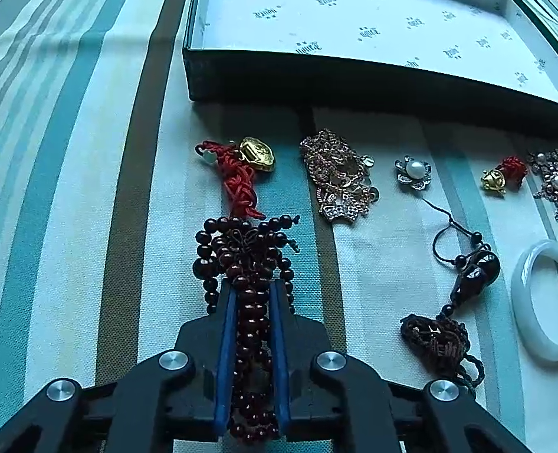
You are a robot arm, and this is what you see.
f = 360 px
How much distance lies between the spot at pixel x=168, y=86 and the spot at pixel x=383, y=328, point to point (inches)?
6.6 in
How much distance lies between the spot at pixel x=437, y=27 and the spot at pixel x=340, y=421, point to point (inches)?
12.4 in
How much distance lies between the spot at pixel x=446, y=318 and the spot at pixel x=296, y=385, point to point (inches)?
3.9 in
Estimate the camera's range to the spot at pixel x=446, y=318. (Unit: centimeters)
Estimated at 14.6 cm.
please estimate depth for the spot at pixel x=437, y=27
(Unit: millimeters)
The spot at pixel x=437, y=27 sits about 261 mm away.
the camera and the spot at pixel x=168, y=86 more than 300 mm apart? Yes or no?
no
